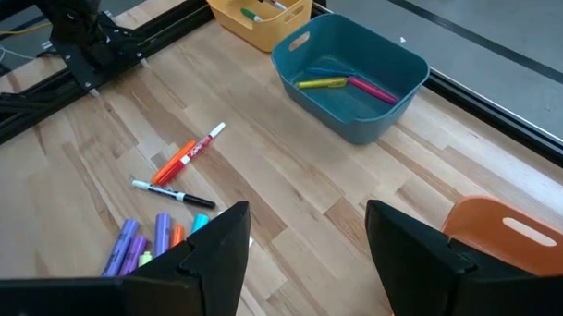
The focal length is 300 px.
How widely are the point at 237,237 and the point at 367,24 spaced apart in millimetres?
2174

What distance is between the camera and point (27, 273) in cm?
39.8

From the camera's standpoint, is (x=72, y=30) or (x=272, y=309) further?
(x=72, y=30)

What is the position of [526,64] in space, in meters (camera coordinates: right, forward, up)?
(1.398, 1.690, 0.535)

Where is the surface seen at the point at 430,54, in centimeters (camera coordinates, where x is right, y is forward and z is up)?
(89.8, 179.8, 62.7)

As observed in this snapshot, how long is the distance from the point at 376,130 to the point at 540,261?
0.760ft

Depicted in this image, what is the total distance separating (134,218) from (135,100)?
0.235m

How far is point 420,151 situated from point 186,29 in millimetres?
515

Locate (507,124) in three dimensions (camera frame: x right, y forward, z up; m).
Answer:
(0.321, 0.421, 0.048)

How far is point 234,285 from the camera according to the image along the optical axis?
0.276ft

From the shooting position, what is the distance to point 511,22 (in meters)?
1.874

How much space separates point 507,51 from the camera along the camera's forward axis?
1.757 m

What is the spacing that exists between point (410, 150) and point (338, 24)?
233 mm

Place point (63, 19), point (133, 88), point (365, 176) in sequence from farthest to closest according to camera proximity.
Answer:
point (133, 88) → point (63, 19) → point (365, 176)

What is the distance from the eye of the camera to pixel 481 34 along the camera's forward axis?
6.065 feet

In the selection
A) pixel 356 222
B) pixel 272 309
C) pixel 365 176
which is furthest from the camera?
pixel 365 176

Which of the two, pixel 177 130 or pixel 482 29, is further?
pixel 482 29

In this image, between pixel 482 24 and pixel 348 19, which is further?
pixel 482 24

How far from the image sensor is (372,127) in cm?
39.2

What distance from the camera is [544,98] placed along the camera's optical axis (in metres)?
1.555

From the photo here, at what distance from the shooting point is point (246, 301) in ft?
1.151

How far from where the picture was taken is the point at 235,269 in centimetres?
8.4

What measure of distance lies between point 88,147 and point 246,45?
0.339 metres
